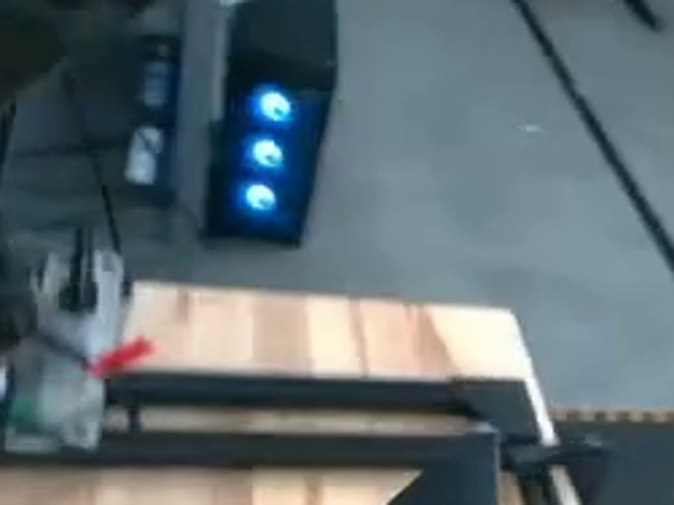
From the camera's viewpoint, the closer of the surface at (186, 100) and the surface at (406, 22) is the surface at (186, 100).
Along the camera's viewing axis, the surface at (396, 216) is 249 cm out.
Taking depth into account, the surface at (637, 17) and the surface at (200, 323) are 420 cm apart.
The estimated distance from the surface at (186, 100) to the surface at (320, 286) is 57 cm.
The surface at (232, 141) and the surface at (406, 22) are 182 cm apart.
